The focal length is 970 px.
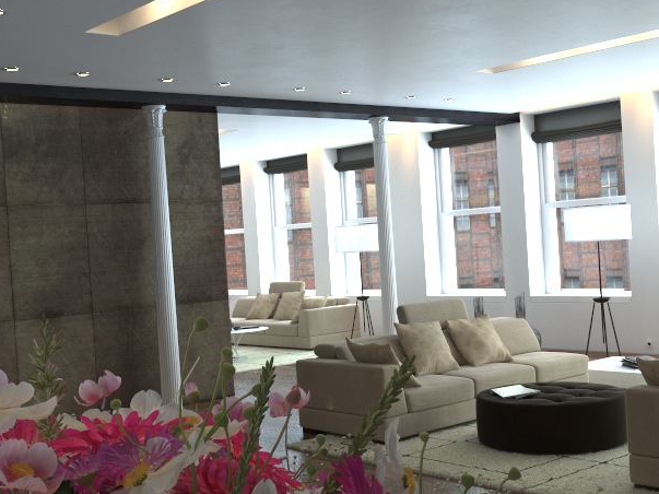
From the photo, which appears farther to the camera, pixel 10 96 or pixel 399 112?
pixel 399 112

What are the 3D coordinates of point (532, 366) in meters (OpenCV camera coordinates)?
(1.72, 1.01, 8.25)

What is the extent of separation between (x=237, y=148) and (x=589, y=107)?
5.15m

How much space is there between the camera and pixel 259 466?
0.56 meters

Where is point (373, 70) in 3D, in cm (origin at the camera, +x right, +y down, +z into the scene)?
(38, -155, 853)

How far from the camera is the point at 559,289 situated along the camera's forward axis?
12515 mm

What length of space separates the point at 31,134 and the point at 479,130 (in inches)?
264

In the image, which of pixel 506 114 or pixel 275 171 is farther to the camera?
pixel 275 171

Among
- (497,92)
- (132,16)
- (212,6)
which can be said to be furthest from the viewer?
(497,92)

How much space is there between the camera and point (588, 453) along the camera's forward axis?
21.1ft

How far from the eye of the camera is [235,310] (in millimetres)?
15719

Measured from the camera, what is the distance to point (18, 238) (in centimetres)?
842

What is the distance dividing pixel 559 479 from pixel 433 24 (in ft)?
10.5

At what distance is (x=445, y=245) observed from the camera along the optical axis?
13.9m

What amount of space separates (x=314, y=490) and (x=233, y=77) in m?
8.00

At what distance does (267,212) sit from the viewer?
1686cm

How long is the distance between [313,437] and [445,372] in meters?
1.26

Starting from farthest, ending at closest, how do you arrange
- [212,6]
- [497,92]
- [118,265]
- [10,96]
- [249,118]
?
[249,118] → [497,92] → [118,265] → [10,96] → [212,6]

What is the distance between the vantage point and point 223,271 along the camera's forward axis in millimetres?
9844

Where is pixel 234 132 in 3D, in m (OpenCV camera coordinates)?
(-1.23, -1.47, 12.46)

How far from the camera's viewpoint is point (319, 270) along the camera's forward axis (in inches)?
611

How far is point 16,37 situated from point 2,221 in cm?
239

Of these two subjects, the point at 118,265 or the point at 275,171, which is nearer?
the point at 118,265
